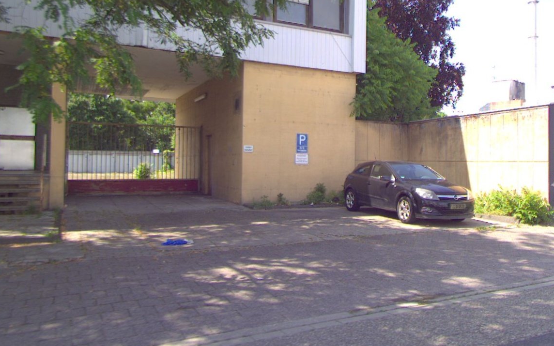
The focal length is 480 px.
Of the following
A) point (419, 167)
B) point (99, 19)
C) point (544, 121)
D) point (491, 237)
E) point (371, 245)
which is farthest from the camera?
point (419, 167)

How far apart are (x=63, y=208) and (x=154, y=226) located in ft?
13.2

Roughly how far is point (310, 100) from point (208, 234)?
7151 millimetres

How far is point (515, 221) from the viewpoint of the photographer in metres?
10.9

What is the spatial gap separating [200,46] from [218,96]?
277 centimetres

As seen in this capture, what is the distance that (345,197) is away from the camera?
13.4 meters

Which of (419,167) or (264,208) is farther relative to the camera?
(419,167)

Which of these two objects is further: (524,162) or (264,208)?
(264,208)

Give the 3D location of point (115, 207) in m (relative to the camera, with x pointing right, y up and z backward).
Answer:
(-4.24, -0.88, -13.34)

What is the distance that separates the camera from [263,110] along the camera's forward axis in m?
14.6

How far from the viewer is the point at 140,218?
1156cm

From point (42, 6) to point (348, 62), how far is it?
39.9ft

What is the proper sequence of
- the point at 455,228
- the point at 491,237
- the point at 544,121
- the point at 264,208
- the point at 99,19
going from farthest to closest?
the point at 264,208, the point at 544,121, the point at 455,228, the point at 491,237, the point at 99,19

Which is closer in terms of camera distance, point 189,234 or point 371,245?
point 371,245

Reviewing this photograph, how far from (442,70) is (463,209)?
23665mm

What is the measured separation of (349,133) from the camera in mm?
15809

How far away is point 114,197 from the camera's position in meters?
16.1

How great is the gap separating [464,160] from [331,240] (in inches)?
276

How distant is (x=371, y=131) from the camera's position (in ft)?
54.1

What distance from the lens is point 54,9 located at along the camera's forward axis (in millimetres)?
4368

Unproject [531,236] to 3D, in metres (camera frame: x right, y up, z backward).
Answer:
(5.30, -1.28, -9.48)

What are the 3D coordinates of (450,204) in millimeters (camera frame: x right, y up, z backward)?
(3879, -696, -10356)

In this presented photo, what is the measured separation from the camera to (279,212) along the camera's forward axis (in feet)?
41.8
